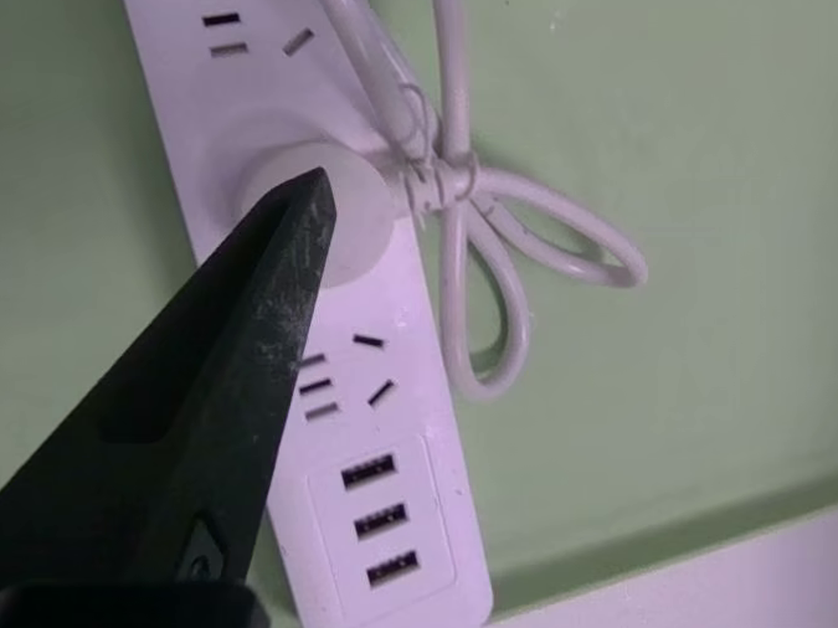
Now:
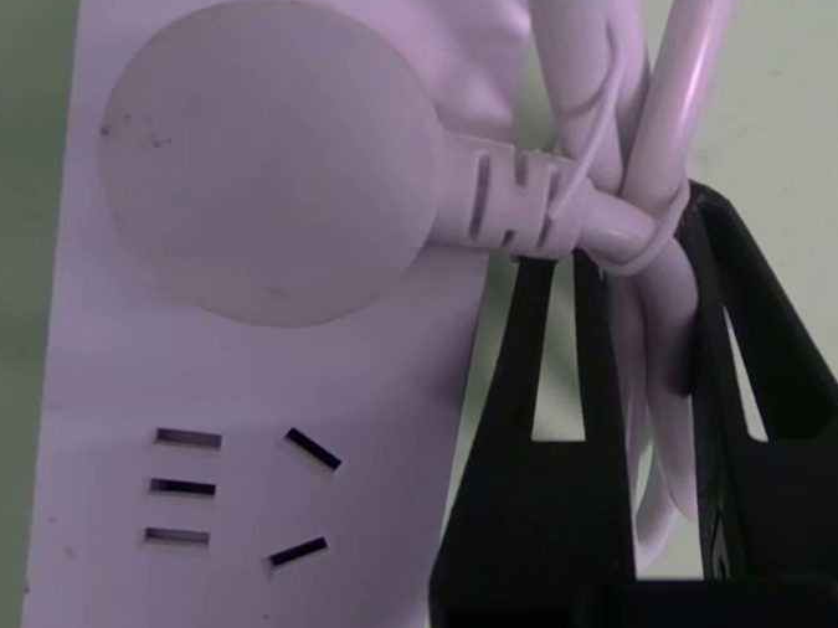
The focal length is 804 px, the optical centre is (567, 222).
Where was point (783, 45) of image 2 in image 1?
[685, 78]
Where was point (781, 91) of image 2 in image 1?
[684, 105]
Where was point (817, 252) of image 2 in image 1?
[707, 202]
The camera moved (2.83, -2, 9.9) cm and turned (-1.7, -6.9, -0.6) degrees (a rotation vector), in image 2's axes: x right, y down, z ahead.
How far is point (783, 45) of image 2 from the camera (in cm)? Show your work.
Match in image 1: (685, 78)
Lens distortion: small
With the camera's turn undone = (685, 78) rotated by (1.7, 6.9, 0.6) degrees = (789, 51)
Shift in x = 789 - 783 = 6 px, too small to triangulate
Depth by eye ≈ 14.8 cm
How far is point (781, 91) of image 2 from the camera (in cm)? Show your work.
Match in image 1: (684, 105)
Lens distortion: small
With the camera's turn undone = (684, 105) rotated by (1.7, 6.9, 0.6) degrees = (787, 79)
Shift in y = 79 - 91 = -12 px
Pixels from centre = 79 - 222 = -143 px
Depth = (focal length · move down - pixels from centre · move ahead) / shift = (804 · (-2) - (-143) · 9.9) / (-12) = (-1608 - (-1415.7)) / (-12) = -192.3 / (-12) = 16.0 cm
